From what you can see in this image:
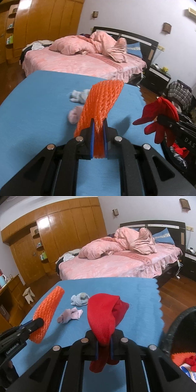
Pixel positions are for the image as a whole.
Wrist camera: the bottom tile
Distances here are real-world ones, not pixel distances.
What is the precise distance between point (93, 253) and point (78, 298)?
788 millimetres

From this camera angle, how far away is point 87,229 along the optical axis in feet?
8.857

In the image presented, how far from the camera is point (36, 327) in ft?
0.435

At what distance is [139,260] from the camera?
76.0cm

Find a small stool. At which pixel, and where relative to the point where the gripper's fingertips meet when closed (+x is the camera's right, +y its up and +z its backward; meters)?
[28, 294], offset (-1.501, 0.048, -1.448)

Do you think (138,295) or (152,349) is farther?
(138,295)

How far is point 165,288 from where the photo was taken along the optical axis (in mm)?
998

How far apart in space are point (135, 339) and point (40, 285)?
2.907m

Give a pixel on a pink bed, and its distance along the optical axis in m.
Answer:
[119,262], 0.771 m

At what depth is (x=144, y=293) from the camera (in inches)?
12.13

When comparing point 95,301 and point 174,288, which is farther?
point 174,288

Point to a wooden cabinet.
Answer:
(3, 298)

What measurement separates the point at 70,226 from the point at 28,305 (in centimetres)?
266.1

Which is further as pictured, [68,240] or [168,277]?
[68,240]

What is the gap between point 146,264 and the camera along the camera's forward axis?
0.738 m

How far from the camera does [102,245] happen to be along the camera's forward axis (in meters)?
0.955

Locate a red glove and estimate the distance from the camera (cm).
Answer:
(104, 315), 8.8 cm

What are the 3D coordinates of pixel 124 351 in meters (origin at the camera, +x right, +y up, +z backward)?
(0.021, -0.047, -0.062)

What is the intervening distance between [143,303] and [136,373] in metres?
0.267

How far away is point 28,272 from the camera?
271.8cm

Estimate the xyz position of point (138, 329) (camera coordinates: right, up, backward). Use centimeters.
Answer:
(10.1, -8.9, -20.7)
